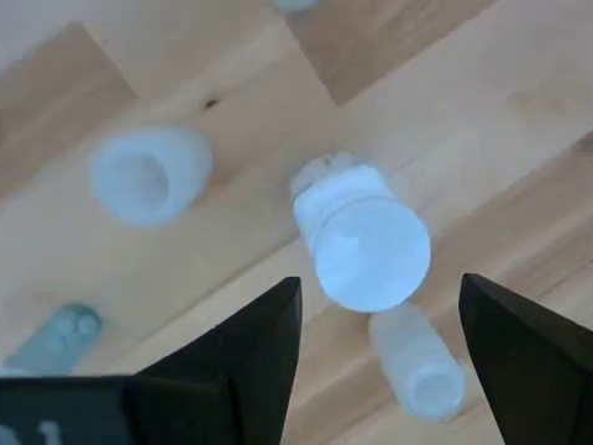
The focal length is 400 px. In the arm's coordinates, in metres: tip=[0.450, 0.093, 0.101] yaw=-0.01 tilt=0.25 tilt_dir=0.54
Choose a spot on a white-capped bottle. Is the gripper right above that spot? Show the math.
White-capped bottle: at (362, 247)
Going straight down, the gripper lands at: (360, 267)
Error right in the image ≈ 0.001 m
Error up in the image ≈ 0.006 m
Image right, in the arm's axes = (cos(yaw), sin(yaw)) = (cos(-0.01), sin(-0.01)) = (1.000, -0.010)
Image up, in the arm's axes = (-sin(yaw), cos(yaw)) = (0.010, 1.000)
Move = error right * image right + error up * image up = 0.001 * (1.000, -0.010) + 0.006 * (0.010, 1.000) = (0.001, 0.006) m
Target = tip + move = (0.450, 0.093) + (0.001, 0.006) = (0.451, 0.099) m
Length of the move = sqrt(0.001^2 + 0.006^2) = 0.006 m
Lined up (within 0.02 m)? 0.006 < 0.02, so yes
